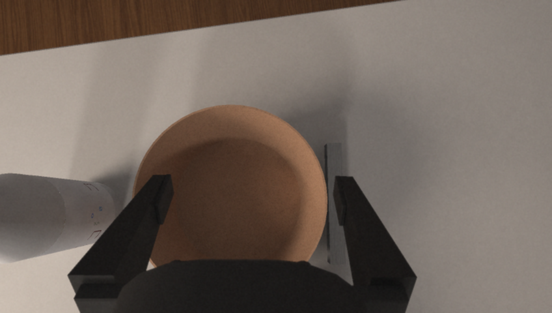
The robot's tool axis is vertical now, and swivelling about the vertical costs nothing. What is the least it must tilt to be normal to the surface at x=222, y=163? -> 0°.
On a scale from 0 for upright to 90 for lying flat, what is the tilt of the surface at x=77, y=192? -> 0°.
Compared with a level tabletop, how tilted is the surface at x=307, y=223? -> 81°.
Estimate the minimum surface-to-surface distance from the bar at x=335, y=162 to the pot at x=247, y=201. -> 2 cm.
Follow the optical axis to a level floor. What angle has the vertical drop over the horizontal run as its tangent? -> 83°.
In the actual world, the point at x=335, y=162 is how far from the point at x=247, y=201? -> 9 cm.
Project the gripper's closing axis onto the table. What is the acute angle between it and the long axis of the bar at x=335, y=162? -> 89°.
